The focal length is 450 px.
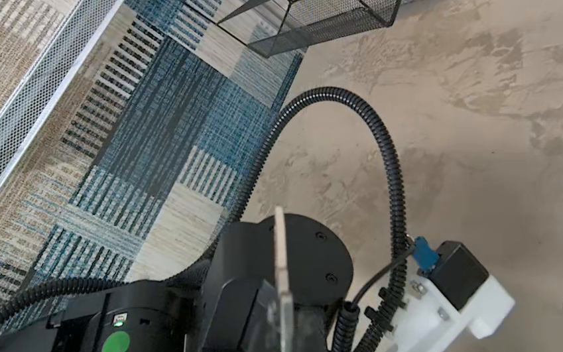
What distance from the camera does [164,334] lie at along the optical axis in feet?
0.875

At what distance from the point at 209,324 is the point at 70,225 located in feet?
1.994

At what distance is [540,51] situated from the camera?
0.437 metres

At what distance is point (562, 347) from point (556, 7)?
0.306m

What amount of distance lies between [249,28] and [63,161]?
41.8cm

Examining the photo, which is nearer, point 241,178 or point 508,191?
point 508,191

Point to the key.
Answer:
(280, 254)

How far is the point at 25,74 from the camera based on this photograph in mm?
669

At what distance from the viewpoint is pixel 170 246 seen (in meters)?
0.848

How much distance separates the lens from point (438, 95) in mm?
529

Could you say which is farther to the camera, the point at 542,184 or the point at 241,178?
the point at 241,178

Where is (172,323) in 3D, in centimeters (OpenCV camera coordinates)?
(-6.2, 7.6, 27.5)

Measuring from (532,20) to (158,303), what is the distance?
447 mm

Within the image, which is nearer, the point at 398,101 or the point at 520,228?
the point at 520,228

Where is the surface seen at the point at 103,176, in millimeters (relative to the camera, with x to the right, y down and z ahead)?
(-304, -6, 781)

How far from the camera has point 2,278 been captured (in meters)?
0.724

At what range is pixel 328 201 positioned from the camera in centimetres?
61.9

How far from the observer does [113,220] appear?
79.5 centimetres
